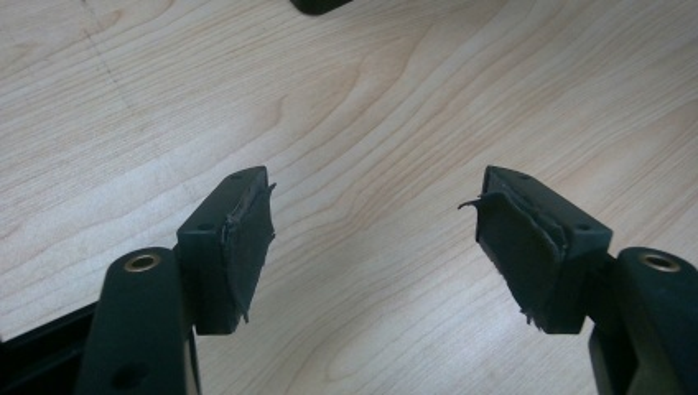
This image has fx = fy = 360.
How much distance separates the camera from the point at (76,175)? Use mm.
168
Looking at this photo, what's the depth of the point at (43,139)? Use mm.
172
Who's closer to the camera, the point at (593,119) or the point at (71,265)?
point at (71,265)
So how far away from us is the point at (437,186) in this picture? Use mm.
187
